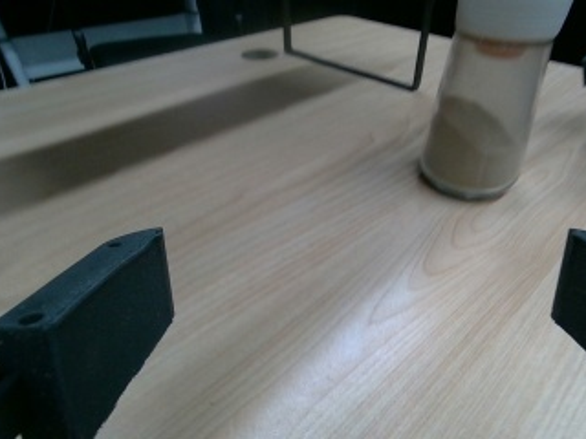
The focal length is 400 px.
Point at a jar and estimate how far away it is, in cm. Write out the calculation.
Pixel: (491, 110)
Edge pixels: (442, 77), (533, 105)
Size in the image = √((533 - 442)² + (105 - 77)²) = 95 px
Real size ≈ 7.9 cm
Distance = focal length × real size / size in the image = 400 × 7.9 / 95 = 33.3 cm
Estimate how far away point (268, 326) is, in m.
0.258
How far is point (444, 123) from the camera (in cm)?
35.5
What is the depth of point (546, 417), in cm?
21.3
